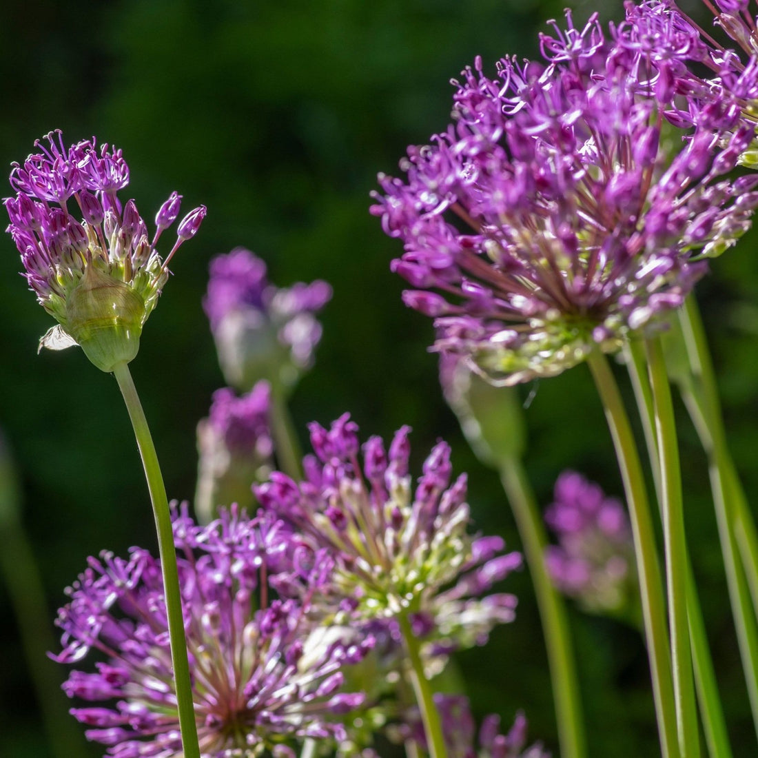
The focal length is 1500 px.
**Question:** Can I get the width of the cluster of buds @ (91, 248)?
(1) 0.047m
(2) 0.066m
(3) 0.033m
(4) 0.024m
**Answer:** 1

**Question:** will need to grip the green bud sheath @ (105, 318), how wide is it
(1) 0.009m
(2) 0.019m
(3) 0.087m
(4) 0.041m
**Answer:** 2

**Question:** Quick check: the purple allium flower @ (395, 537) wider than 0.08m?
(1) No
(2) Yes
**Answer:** 1

